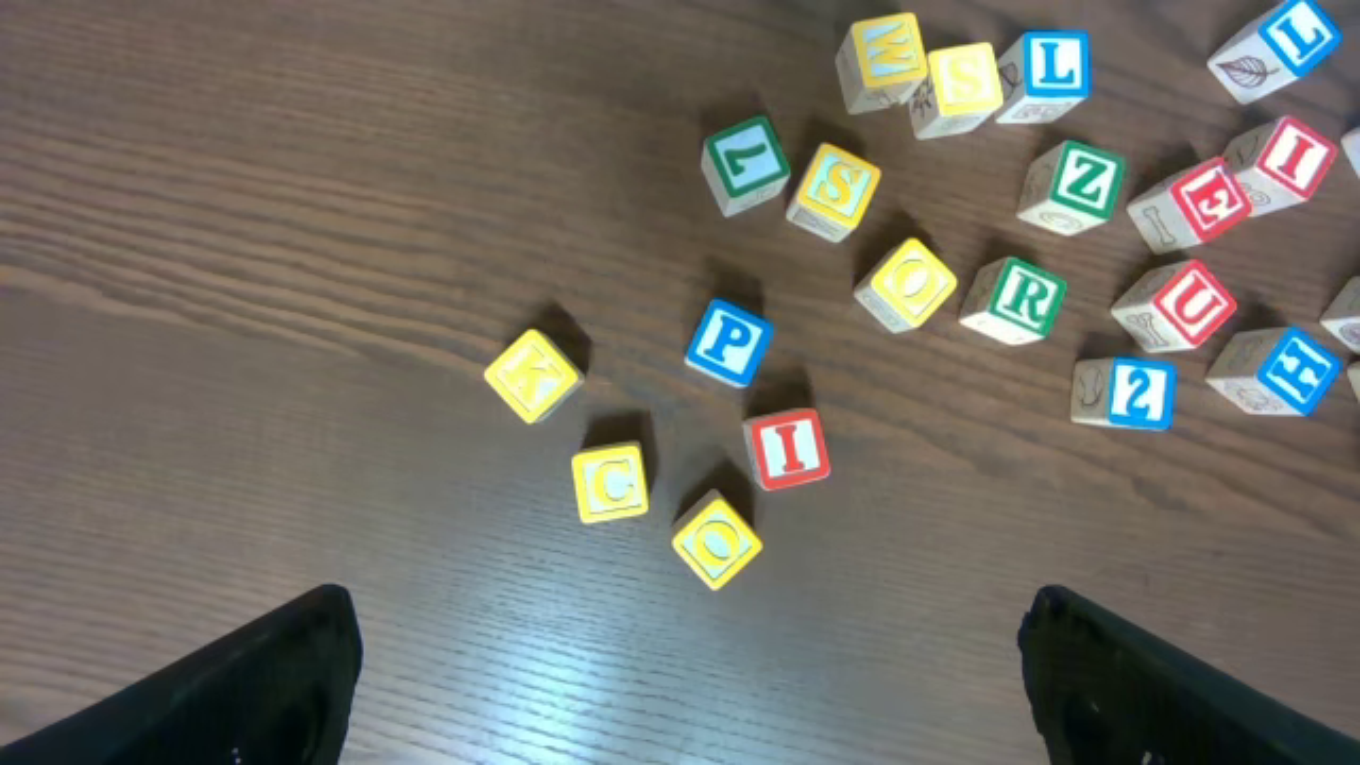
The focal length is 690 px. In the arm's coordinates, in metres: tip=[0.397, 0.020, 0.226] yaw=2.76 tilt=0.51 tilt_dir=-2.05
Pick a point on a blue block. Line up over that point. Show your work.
Blue block: pixel (734, 336)
Where the gripper would land: (655, 480)
Error right in the image ≈ 0.033 m
Error up in the image ≈ 0.065 m
Image right, in the arm's axes = (cos(yaw), sin(yaw)) = (cos(2.76), sin(2.76)) = (-0.928, 0.372)
Image up, in the arm's axes = (-sin(yaw), cos(yaw)) = (-0.372, -0.928)
Move = error right * image right + error up * image up = 0.033 * (-0.928, 0.372) + 0.065 * (-0.372, -0.928) = (-0.055, -0.048) m
New position = tip + move = (0.397, 0.020) + (-0.055, -0.048) = (0.342, -0.028) m
Distance to move = sqrt((-0.055)^2 + (-0.048)^2) = 0.073 m
Already lined up (within 0.02 m)? 0.073 >= 0.02, so no
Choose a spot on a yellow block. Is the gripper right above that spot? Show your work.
Yellow block: pixel (606, 468)
Where the gripper would land: (655, 480)
Error right in the image ≈ -0.021 m
Error up in the image ≈ 0.008 m
Image right, in the arm's axes = (cos(yaw), sin(yaw)) = (cos(2.76), sin(2.76)) = (-0.928, 0.372)
Image up, in the arm's axes = (-sin(yaw), cos(yaw)) = (-0.372, -0.928)
Move = error right * image right + error up * image up = -0.021 * (-0.928, 0.372) + 0.008 * (-0.372, -0.928) = (0.017, -0.015) m
New position = tip + move = (0.397, 0.020) + (0.017, -0.015) = (0.414, 0.005) m
Distance to move = sqrt(0.017^2 + (-0.015)^2) = 0.023 m
Lined up (within 0.02 m)? 0.023 >= 0.02, so no
